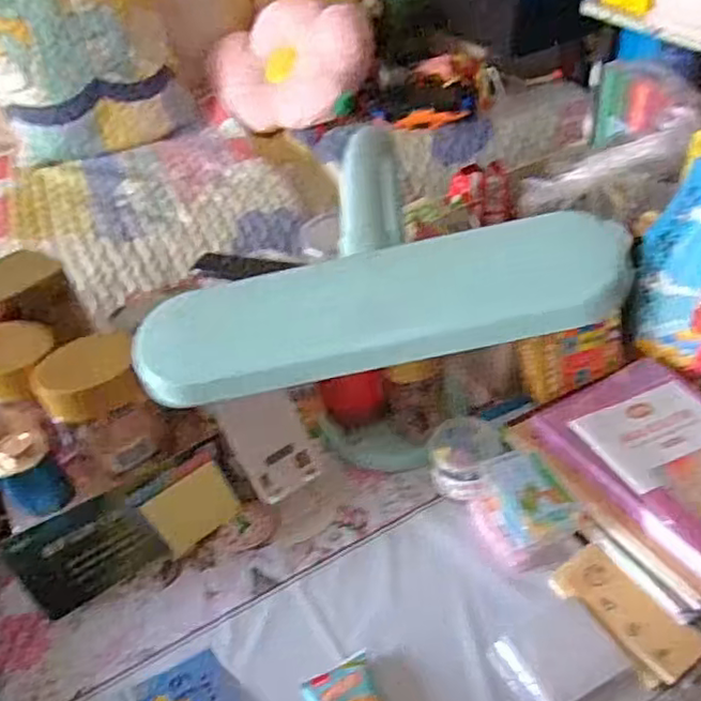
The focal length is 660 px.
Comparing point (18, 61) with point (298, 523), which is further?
point (18, 61)

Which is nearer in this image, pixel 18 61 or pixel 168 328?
pixel 168 328

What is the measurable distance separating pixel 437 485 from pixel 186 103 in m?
1.329

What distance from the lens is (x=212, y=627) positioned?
1.919 feet

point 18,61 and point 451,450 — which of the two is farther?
point 18,61

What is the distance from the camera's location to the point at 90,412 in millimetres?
579

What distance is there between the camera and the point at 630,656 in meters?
0.489

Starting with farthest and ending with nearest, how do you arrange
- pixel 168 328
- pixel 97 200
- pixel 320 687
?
pixel 97 200 → pixel 320 687 → pixel 168 328

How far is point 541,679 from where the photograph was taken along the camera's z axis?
0.490 m

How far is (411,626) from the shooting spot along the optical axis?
0.553 metres

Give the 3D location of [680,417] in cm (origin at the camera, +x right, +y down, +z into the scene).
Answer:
(32.7, 6.7, 61.9)

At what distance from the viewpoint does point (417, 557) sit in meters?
0.606

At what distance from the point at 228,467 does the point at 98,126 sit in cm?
116.0

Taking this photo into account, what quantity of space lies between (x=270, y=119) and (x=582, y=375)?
3.697 feet

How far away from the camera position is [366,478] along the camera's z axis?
0.681m

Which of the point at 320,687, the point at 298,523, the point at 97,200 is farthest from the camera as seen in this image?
the point at 97,200

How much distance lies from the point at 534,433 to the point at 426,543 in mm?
154

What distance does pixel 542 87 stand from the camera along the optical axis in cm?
151.4

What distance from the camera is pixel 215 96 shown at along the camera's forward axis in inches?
66.23

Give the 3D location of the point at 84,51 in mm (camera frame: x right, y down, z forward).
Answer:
(-542, -607, 1513)

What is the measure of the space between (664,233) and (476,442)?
30.6 cm

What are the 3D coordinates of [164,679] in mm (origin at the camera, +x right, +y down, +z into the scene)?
(-155, 277, 545)

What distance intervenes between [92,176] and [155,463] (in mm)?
1060
